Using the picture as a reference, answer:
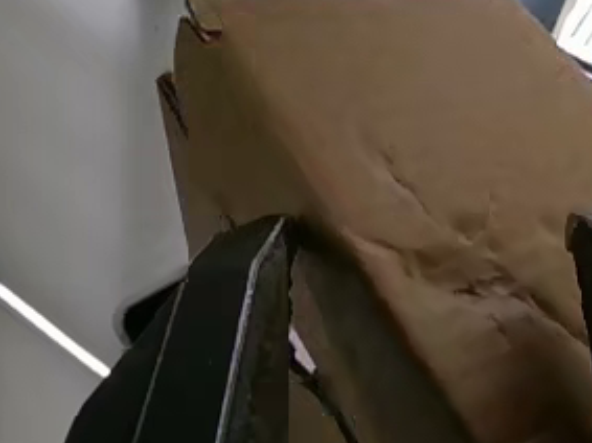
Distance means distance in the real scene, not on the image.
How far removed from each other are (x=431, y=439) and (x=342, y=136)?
0.040m

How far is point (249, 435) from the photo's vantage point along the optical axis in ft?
0.239

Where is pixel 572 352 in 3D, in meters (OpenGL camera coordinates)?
(0.033, -0.016, -0.096)

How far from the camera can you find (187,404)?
0.221 feet

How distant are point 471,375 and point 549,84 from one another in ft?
0.219

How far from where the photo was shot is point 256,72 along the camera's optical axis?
0.359 feet

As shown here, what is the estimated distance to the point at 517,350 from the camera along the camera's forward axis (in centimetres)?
9.4

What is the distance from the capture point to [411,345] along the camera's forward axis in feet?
0.298

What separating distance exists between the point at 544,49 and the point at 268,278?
86 millimetres

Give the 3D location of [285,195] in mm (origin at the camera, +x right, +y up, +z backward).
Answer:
(-1, 3, -107)

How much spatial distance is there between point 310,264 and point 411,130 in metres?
0.024

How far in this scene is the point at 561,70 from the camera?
14.2 cm

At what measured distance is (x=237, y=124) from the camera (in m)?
0.113

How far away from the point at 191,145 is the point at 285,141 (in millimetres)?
29

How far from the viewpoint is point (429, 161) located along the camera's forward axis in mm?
111

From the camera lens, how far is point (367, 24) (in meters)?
0.128

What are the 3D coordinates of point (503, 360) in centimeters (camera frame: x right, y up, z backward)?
(2.4, -1.6, -9.2)

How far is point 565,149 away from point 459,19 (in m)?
0.032
